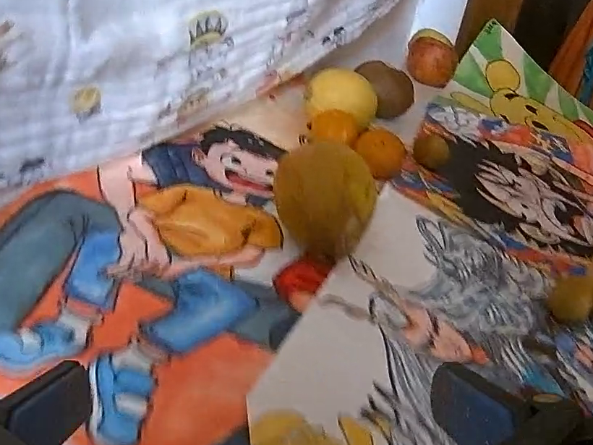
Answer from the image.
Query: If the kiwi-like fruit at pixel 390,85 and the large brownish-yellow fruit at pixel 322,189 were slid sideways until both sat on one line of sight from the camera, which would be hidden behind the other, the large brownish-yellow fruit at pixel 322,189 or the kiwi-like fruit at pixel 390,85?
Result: The kiwi-like fruit.
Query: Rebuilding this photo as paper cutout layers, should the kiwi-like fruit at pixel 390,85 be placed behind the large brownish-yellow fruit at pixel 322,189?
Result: Yes.
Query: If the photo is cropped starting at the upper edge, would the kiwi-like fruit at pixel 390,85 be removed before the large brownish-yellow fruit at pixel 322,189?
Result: Yes.
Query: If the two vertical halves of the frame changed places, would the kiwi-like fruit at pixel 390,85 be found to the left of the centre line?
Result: Yes.
